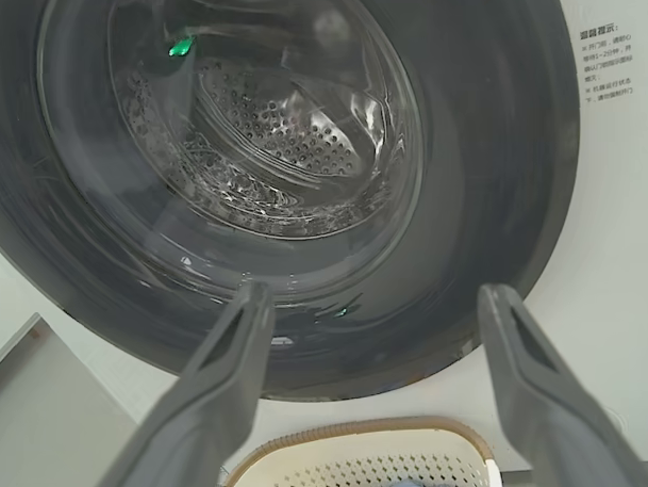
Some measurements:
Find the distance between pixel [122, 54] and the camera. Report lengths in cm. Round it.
41 centimeters or so.
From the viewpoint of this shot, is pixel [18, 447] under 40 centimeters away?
Nope.
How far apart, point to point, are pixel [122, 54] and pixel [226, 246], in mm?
Best guess: 168 millimeters.
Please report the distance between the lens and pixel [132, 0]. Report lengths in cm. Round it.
Around 38 centimeters.
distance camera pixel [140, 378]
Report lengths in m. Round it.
Estimated at 0.56 meters.
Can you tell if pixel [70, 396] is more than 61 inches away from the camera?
Nope.
